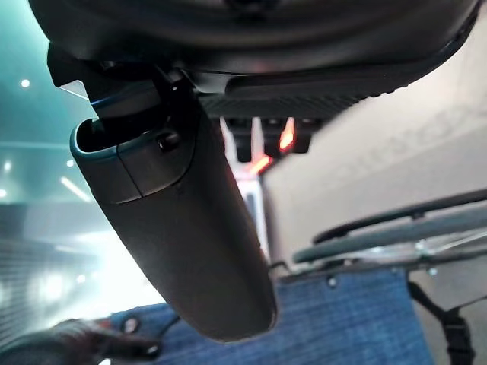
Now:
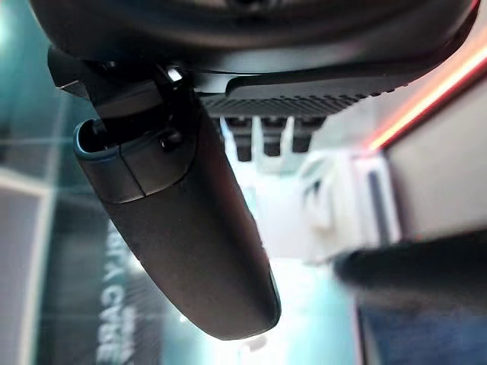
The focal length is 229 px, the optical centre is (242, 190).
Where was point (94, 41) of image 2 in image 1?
on the gripper
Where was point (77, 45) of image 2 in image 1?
on the gripper
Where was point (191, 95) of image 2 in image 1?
on the gripper
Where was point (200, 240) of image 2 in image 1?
on the gripper
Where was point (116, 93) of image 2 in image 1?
on the gripper
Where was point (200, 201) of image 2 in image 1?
on the gripper
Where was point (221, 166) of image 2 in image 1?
on the gripper
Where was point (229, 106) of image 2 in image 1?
on the gripper
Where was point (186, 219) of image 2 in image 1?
on the gripper
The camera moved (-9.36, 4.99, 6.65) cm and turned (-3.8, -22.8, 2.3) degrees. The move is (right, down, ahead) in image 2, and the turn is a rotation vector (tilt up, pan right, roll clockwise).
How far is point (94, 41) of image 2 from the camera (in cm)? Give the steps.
Same point in image 1: it moves with the camera, so can't triangulate
Depth ~ 4.6 cm
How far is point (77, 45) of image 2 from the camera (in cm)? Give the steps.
Same point in image 1: it moves with the camera, so can't triangulate
Depth ~ 4.7 cm
